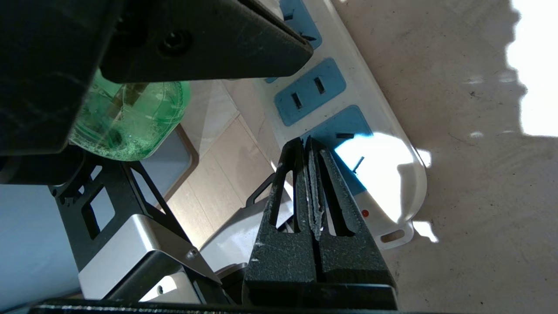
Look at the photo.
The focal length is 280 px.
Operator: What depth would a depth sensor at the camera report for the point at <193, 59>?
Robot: approximately 7.7 centimetres
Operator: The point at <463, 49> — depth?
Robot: approximately 11.0 centimetres
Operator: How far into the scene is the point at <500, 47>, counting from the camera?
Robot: approximately 10.3 centimetres
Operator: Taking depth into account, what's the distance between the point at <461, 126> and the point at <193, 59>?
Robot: approximately 10.4 centimetres
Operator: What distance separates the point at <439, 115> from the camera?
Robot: approximately 11.7 centimetres
